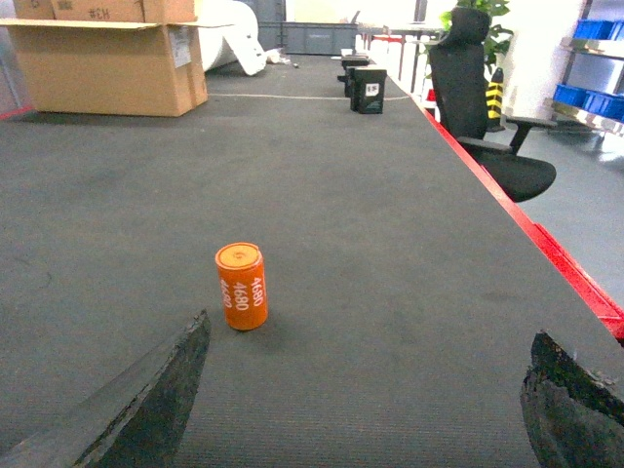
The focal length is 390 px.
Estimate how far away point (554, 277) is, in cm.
50.1
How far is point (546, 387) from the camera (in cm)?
8.8
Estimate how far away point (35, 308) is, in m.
0.428
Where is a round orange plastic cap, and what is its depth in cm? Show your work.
Position in the image: (241, 255)
Edge pixels: (215, 256), (260, 256)
Apparent span = 260 - 215 = 45 px
True span ≈ 4.3 cm
Distance = focal length × true span / apparent span = 390 × 4.3 / 45 = 37.3 cm
